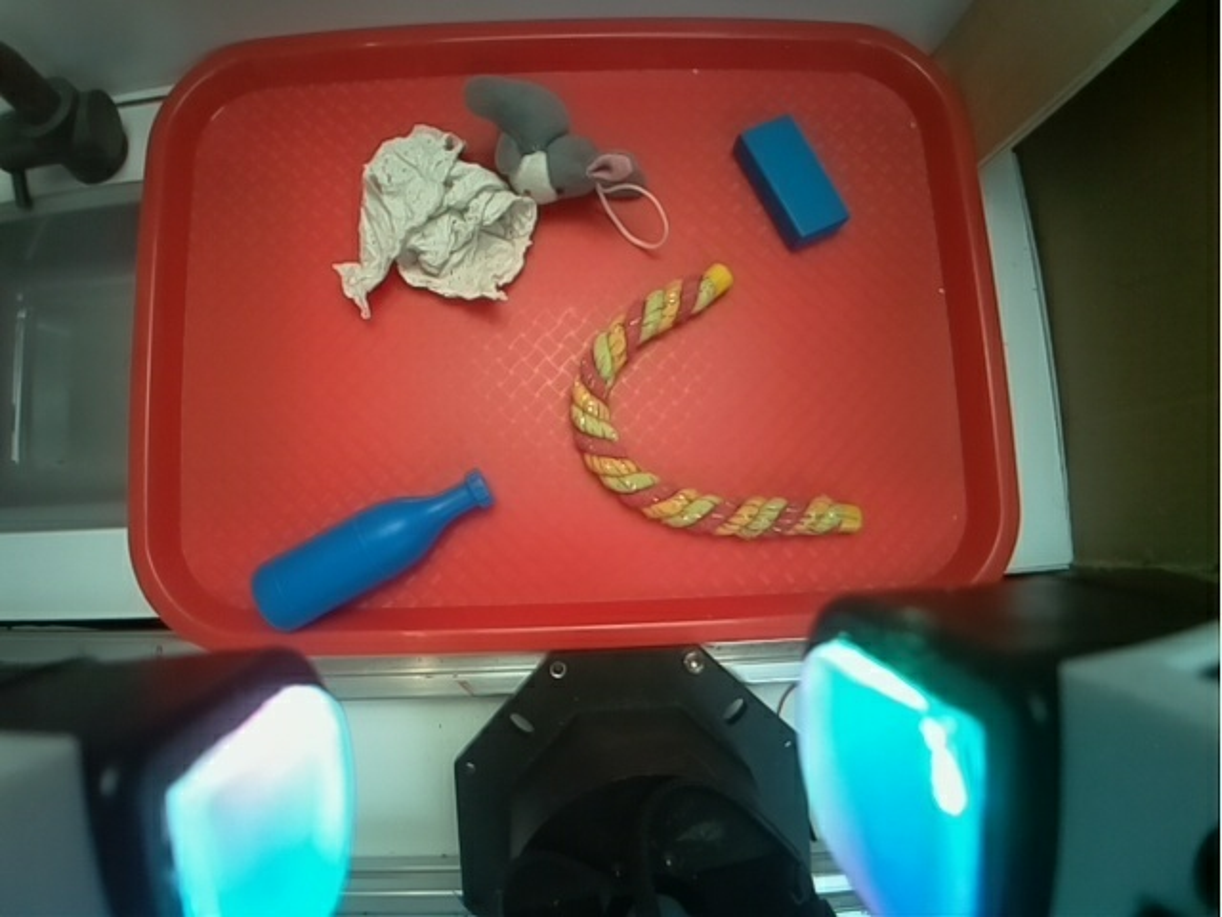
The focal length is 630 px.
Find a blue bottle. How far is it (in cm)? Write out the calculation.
Location: (375, 545)
Edges: (258, 608), (487, 485)
Size in the image = √((487 - 258)² + (608 - 485)²) = 260 px
Physical size ≈ 10.8 cm
Depth = focal length · physical size / size in the image = 630 · 10.8 / 260 = 26.2 cm
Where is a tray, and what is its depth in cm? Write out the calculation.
Location: (842, 377)
Edges: (137, 351), (995, 319)
Size in the image = √((995 - 137)² + (351 - 319)²) = 859 px
Physical size ≈ 41.6 cm
Depth = focal length · physical size / size in the image = 630 · 41.6 / 859 = 30.5 cm
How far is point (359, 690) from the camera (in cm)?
28.8
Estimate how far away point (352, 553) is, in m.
0.260
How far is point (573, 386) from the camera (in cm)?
29.3
